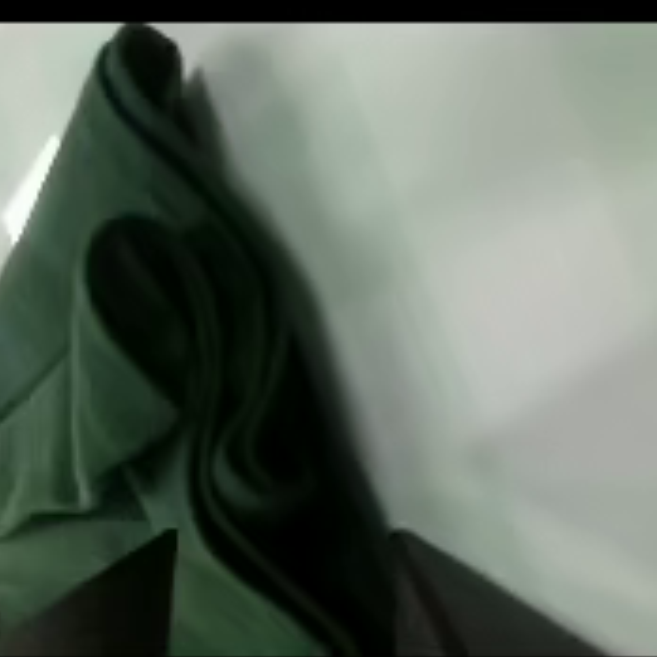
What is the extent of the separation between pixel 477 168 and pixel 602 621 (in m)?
0.083

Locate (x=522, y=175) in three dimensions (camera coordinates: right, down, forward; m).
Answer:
(0.031, -0.024, 0.141)

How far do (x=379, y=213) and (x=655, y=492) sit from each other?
0.231ft

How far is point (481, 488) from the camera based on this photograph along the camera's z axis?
170 millimetres

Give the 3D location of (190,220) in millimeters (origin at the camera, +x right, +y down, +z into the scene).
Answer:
(-31, -24, 197)

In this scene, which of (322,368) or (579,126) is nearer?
(579,126)

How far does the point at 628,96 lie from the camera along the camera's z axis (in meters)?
0.124

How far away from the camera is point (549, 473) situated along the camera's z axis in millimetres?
155

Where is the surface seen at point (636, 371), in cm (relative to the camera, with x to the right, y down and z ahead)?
(4.7, 0.7, 13.6)

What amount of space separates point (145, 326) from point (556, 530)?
10.0 cm

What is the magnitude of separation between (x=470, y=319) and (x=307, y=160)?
4.9 cm

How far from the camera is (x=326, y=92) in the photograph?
170mm

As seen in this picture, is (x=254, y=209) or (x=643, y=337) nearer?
(x=643, y=337)

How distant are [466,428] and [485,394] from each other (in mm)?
10

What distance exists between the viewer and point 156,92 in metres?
0.199

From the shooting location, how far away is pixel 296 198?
0.187m

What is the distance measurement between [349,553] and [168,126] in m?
0.106

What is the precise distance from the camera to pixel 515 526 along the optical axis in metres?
0.165

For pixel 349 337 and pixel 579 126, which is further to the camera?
pixel 349 337

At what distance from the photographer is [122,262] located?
0.198 meters

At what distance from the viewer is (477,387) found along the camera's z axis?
16.2cm
